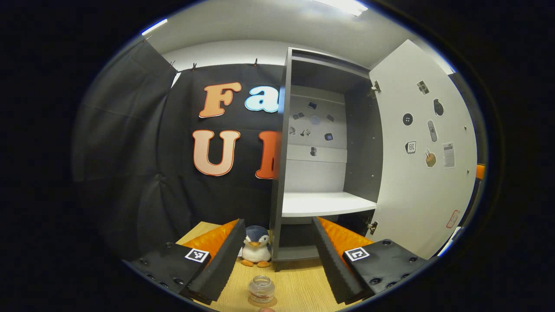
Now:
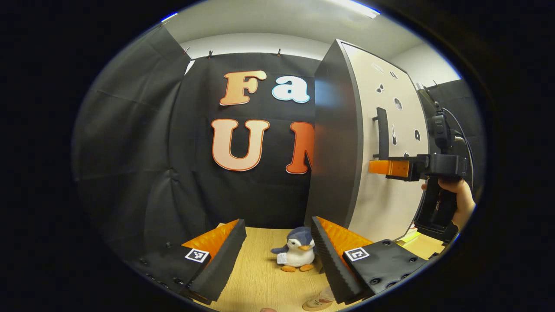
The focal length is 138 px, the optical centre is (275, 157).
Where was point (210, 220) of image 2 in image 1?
[195, 219]
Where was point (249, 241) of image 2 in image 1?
hidden
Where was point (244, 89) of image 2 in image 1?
[220, 101]
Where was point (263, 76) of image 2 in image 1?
[238, 88]
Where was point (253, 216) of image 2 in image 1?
[229, 215]
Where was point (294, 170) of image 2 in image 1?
[262, 175]
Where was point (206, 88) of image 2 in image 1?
[189, 101]
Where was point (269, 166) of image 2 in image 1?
[240, 171]
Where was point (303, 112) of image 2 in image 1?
[272, 121]
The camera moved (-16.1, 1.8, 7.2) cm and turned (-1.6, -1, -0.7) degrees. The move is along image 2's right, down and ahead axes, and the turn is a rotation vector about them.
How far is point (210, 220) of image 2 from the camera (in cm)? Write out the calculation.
In image 1: (195, 219)
Lens distortion: too large to triangulate
Depth by eye ≈ 75.2 cm
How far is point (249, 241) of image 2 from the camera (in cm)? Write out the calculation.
In image 1: hidden, so can't triangulate
Depth by eye ≈ 54.8 cm
